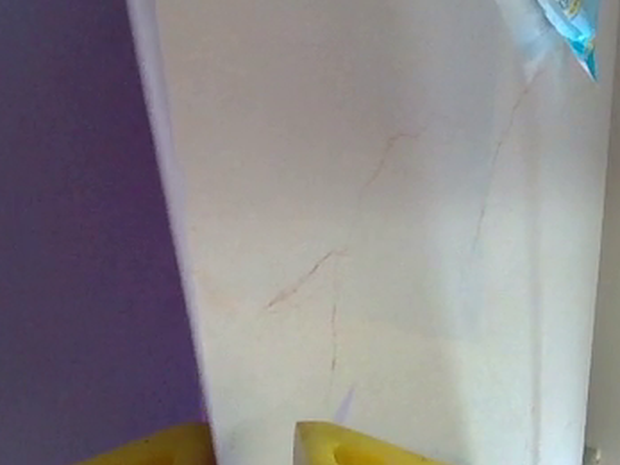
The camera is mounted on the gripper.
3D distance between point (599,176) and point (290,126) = 43.6 cm.
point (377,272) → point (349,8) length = 8.8 cm.
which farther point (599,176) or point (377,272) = Point (599,176).
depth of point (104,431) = 14.1 cm.
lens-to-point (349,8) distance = 20.7 cm.
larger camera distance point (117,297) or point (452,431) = Point (452,431).
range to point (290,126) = 18.7 cm.
